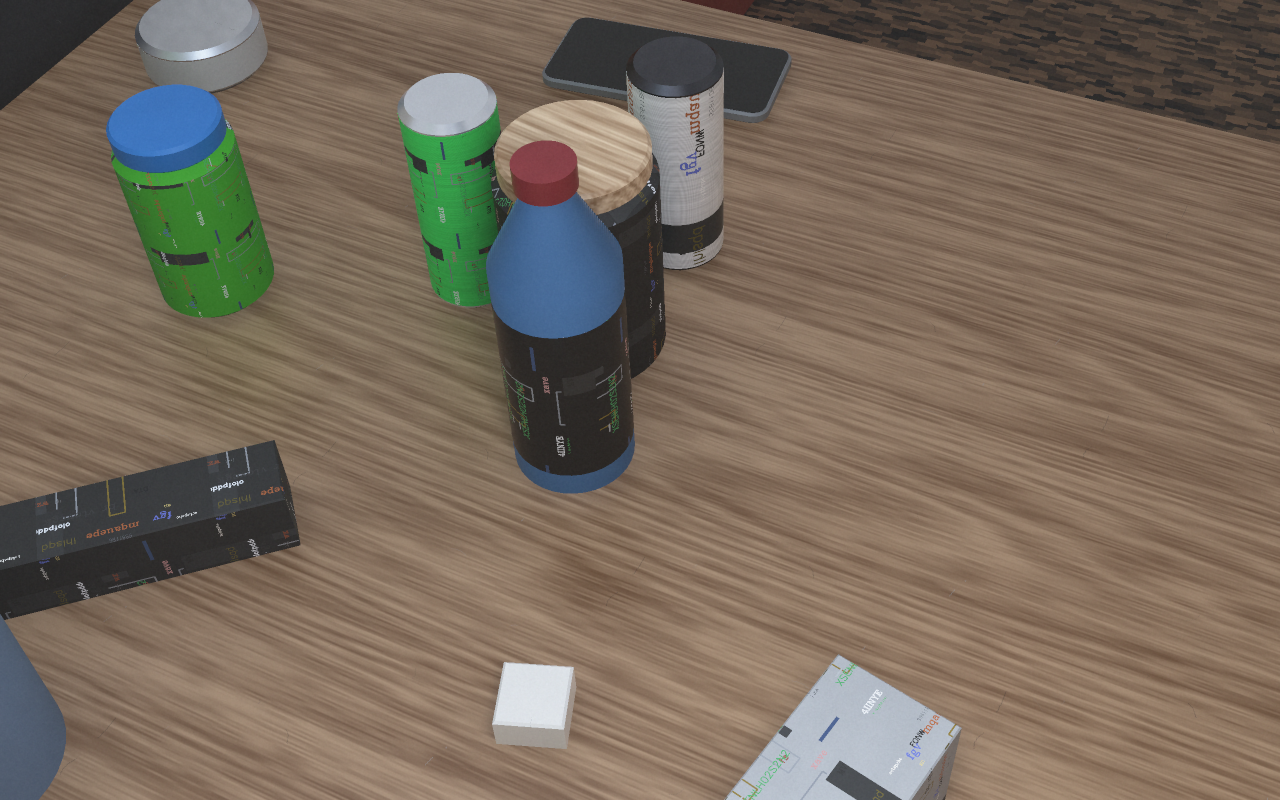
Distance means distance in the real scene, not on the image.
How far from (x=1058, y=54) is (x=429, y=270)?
5.077 ft

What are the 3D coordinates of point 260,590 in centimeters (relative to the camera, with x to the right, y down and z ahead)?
(-19.0, 9.6, 75.9)

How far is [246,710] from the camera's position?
713 mm

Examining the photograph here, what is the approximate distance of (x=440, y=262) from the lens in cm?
86.2

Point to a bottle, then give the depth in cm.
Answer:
[561, 328], 70.1 cm

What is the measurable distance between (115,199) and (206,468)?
0.941 feet

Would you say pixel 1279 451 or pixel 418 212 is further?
pixel 418 212

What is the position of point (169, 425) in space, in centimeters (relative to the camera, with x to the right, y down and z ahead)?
(-26.0, 1.4, 83.6)

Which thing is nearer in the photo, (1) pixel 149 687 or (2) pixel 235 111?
(1) pixel 149 687

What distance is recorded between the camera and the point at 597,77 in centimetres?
102.0

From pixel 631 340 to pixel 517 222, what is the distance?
15.0 cm

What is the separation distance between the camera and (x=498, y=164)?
0.755 meters

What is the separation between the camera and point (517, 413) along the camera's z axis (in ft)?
2.500

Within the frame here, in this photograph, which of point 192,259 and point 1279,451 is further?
point 192,259

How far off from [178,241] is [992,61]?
1.591 metres

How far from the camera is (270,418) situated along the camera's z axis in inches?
32.91

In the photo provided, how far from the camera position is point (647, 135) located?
766mm

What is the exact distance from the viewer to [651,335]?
828 mm
